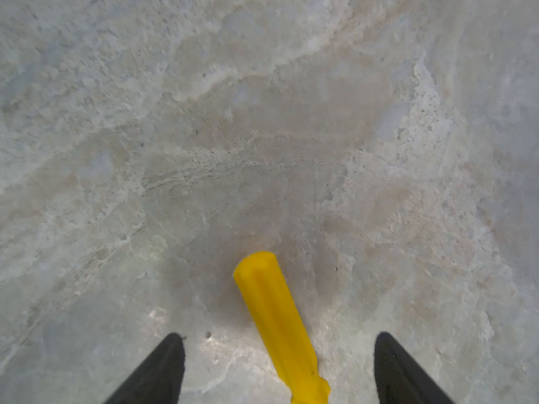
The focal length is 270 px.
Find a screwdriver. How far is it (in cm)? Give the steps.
Location: (259, 279)
Opposite edges: (268, 350), (307, 334)
Apparent span = sqrt((307 - 268)**2 + (350 - 334)**2) = 42 px
True span ~ 1.7 cm
Depth = focal length * true span / apparent span = 270 * 1.7 / 42 = 10.9 cm
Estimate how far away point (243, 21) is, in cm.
11.0
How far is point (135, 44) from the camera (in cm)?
10.4
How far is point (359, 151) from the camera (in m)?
0.12
